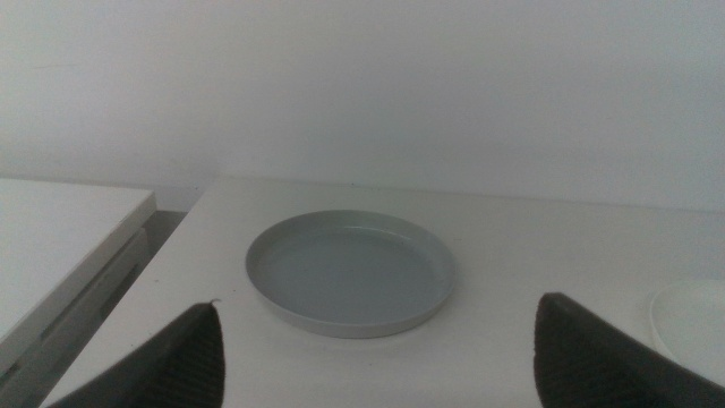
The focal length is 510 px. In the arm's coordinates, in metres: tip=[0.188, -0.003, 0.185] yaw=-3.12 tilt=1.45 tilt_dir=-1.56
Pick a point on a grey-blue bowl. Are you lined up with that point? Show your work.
Grey-blue bowl: pixel (348, 272)
Where the gripper would land if it went straight down: below the image
Gap right in the image: about 0.002 m
Gap up in the image: about 0.289 m
Image right, in the arm's axes = (cos(yaw), sin(yaw)) = (cos(-3.12), sin(-3.12)) = (-1.000, -0.022)
Image up, in the arm's axes = (-sin(yaw), cos(yaw)) = (0.022, -1.000)
Move = gap right * image right + gap up * image up = 0.002 * (-1.000, -0.022) + 0.289 * (0.022, -1.000) = (0.004, -0.289) m
New position = tip + move = (0.188, -0.003) + (0.004, -0.289) = (0.192, -0.292) m
Length of the move = sqrt(0.004^2 + (-0.289)^2) = 0.289 m
Lined up (within 0.02 m)? 0.289 >= 0.02, so no
